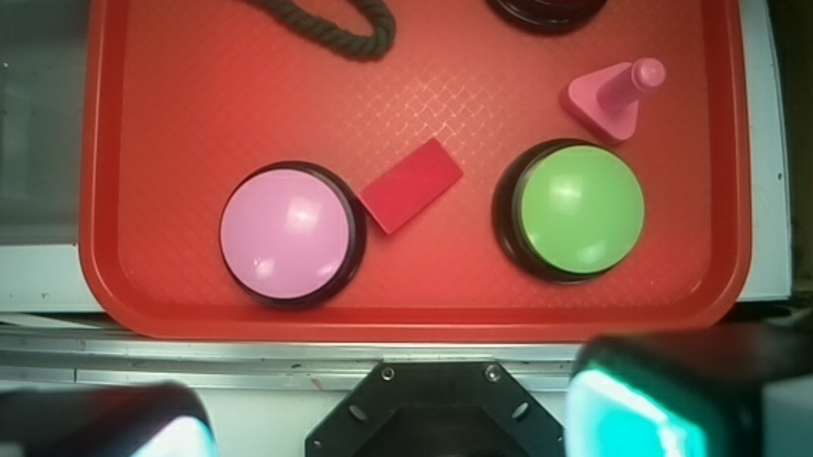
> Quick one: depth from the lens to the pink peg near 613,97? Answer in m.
Somewhere near 0.263 m.
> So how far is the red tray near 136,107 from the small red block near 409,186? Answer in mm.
Approximately 177 mm.
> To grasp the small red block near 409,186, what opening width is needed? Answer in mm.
roughly 30 mm
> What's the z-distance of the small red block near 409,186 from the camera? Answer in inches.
Depth: 10.9 in.
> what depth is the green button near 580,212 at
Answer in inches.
Depth: 10.1 in.
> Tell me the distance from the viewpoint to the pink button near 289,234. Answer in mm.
Roughly 246 mm from the viewpoint.
